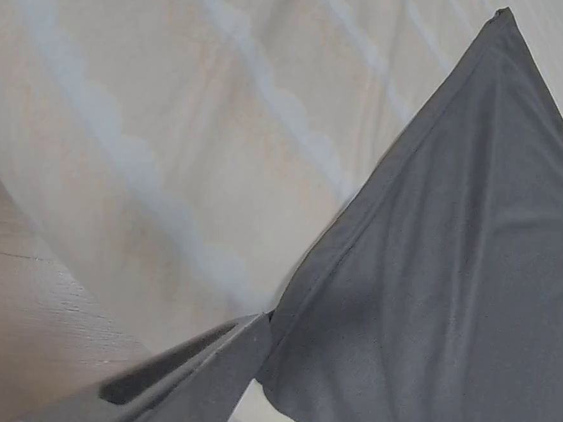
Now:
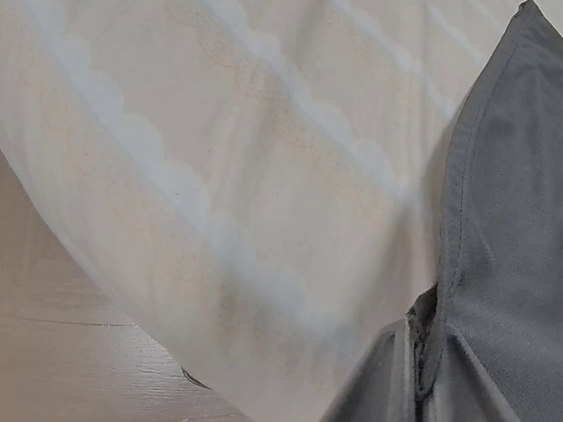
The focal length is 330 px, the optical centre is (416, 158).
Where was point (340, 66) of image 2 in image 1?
[307, 54]
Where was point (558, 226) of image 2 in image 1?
[484, 234]
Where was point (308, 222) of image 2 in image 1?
[254, 209]
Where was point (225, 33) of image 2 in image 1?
[198, 4]
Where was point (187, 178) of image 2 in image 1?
[143, 154]
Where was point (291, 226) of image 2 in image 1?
[237, 211]
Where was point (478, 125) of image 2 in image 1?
[429, 130]
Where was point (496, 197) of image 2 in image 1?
[432, 201]
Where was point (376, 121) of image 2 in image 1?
[332, 116]
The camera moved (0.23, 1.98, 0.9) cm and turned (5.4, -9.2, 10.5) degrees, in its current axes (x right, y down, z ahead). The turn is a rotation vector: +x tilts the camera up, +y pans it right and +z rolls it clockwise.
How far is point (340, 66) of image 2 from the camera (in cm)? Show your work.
In image 1: (307, 54)
Lens distortion: too large to triangulate
Depth by eye ≈ 17.7 cm
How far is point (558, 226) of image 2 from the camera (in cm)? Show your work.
In image 1: (484, 234)
Lens distortion: too large to triangulate
Depth by eye ≈ 22.8 cm
